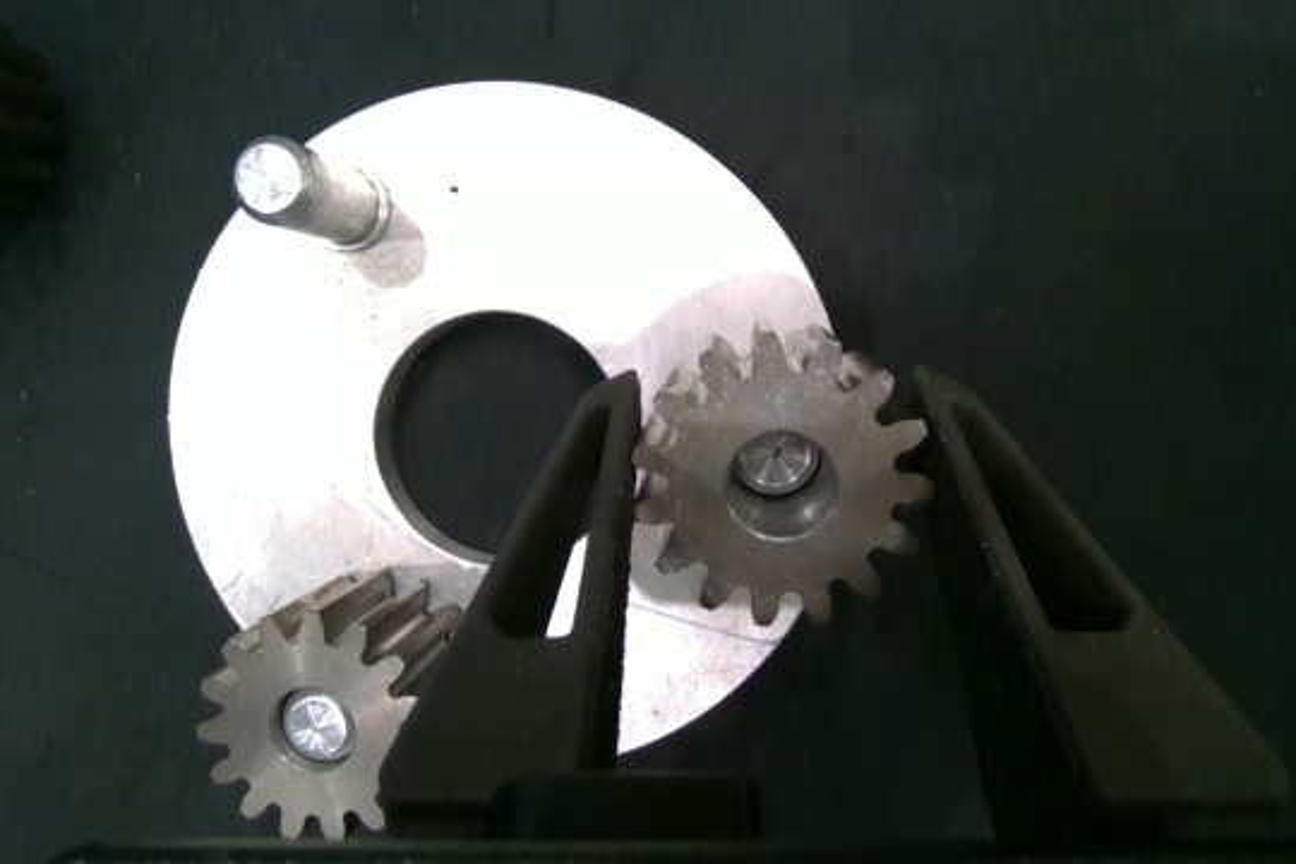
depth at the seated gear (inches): 5.4
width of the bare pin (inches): 0.5
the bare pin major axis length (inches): 1.1
